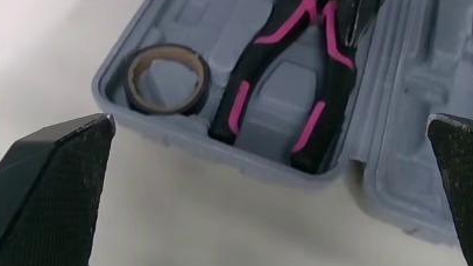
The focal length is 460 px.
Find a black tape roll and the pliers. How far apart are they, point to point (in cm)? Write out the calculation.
Black tape roll: at (168, 53), depth ≈ 23.3 cm
Pliers: at (295, 12), depth ≈ 24.4 cm
Offset across the image ≈ 7.0 cm
Depth offset = 24.4 - 23.3 = 1.1 cm
Distance = √(offset across the image² + depth offset²) = √(7.0² + 1.1²) = 7.1 cm
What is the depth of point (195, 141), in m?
0.200
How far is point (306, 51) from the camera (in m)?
0.246
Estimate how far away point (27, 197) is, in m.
0.063
